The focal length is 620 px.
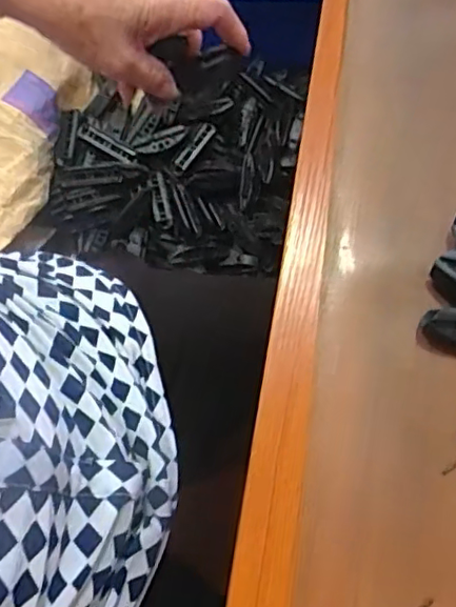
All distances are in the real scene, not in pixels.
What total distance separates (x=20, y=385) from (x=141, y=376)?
0.420ft

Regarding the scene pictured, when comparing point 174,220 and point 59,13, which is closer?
point 59,13

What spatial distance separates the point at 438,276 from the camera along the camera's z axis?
1.122 feet

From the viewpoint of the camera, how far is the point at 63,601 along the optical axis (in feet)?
1.071

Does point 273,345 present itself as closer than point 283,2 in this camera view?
Yes

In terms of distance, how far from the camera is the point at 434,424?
33.4 centimetres

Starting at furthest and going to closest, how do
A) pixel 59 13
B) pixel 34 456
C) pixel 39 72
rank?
pixel 39 72, pixel 59 13, pixel 34 456

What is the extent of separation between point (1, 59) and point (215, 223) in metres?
0.295

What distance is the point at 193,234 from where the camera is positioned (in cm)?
74.4

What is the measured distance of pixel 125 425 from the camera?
0.410 meters

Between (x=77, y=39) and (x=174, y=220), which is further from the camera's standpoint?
(x=174, y=220)

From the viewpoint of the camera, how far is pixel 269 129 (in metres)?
0.801

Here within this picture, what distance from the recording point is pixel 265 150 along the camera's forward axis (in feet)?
2.550

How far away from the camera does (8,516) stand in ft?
0.938

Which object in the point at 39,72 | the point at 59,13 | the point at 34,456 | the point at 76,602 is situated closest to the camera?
the point at 34,456

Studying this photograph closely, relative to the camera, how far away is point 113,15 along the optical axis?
1.263 ft

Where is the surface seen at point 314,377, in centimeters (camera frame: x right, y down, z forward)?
(4.9, 4.2, 34.8)

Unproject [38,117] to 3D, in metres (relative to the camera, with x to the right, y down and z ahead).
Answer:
(-0.210, -0.208, 0.722)

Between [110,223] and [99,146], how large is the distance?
9.1cm

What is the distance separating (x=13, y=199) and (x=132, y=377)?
13.42 inches

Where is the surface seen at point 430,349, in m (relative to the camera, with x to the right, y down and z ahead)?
(0.116, 0.027, 0.347)

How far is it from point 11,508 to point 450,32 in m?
0.383

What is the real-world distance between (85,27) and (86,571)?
12.13 inches
